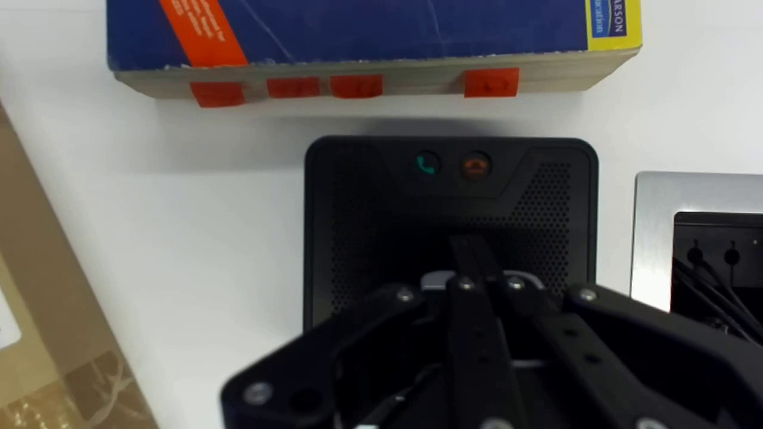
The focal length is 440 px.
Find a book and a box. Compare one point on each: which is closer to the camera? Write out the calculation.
Book: at (357, 32), depth ≈ 20.2 cm
Box: at (375, 179), depth ≈ 17.8 cm
Compare the depths: 17.8 < 20.2
Answer: box
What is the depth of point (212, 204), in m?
0.251
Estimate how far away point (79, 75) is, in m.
0.247
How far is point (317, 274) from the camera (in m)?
0.180
